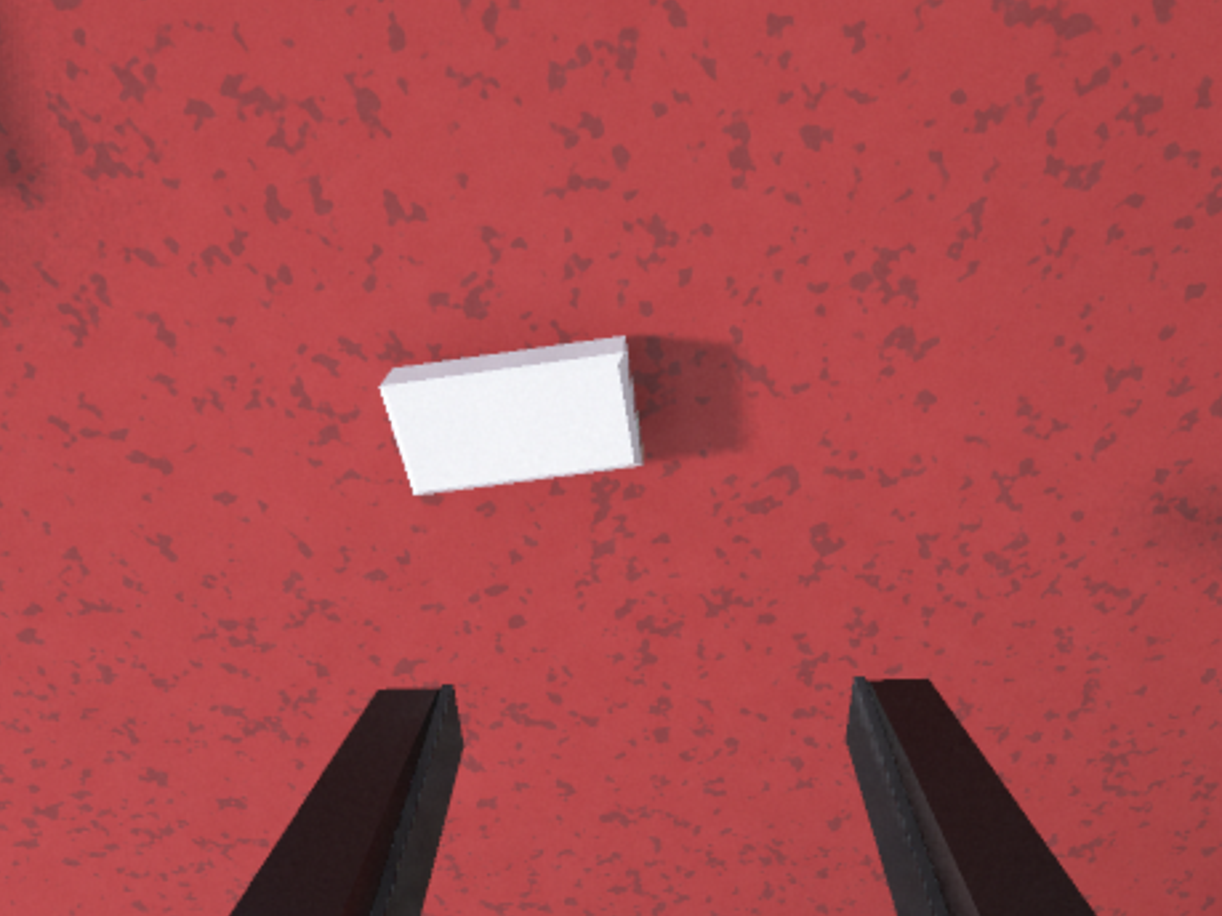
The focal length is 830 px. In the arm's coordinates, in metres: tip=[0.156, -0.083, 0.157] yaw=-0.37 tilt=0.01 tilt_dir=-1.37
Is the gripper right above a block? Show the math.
Block: at (515, 416)
Going straight down, the gripper lands at: (647, 452)
Error right in the image ≈ -0.023 m
Error up in the image ≈ 0.013 m
Image right, in the arm's axes = (cos(yaw), sin(yaw)) = (cos(-0.37), sin(-0.37)) = (0.932, -0.362)
Image up, in the arm's axes = (-sin(yaw), cos(yaw)) = (0.362, 0.932)
Move = error right × image right + error up × image up = -0.023 × (0.932, -0.362) + 0.013 × (0.362, 0.932) = (-0.017, 0.020) m
New position = tip + move = (0.156, -0.083) + (-0.017, 0.020) = (0.139, -0.063) m
Length of the move = √((-0.017)² + 0.020²) = 0.026 m
Lined up (within 0.02 m)? 0.026 ≥ 0.02, so no
